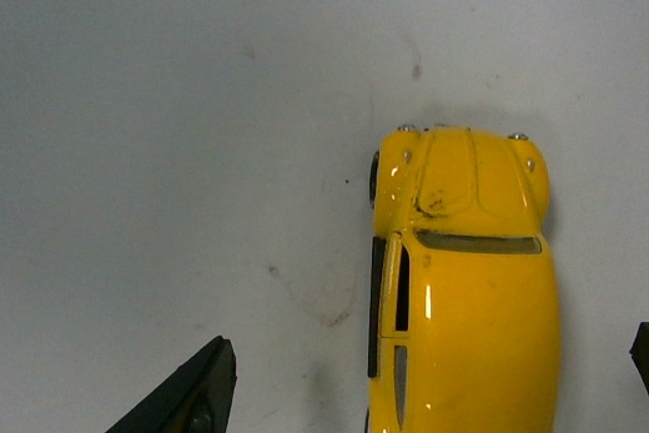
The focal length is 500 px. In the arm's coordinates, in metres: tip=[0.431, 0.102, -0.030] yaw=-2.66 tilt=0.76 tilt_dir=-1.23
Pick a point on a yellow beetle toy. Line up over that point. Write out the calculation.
Yellow beetle toy: at (467, 325)
Where the gripper would land: (410, 340)
Gap right in the picture ≈ 0.012 m
Gap up in the picture ≈ 0.003 m
Picture right, in the arm's axes = (cos(yaw), sin(yaw)) = (cos(-2.66), sin(-2.66)) = (-0.886, -0.463)
Picture up, in the arm's axes = (-sin(yaw), cos(yaw)) = (0.463, -0.886)
Move = gap right × picture right + gap up × picture up = 0.012 × (-0.886, -0.463) + 0.003 × (0.463, -0.886) = (-0.009, -0.008) m
Target = tip + move = (0.431, 0.102) + (-0.009, -0.008) = (0.422, 0.094) m
Length of the move = √((-0.009)² + (-0.008)²) = 0.012 m
Lined up to begin with (within 0.02 m)? 0.012 < 0.02, so yes
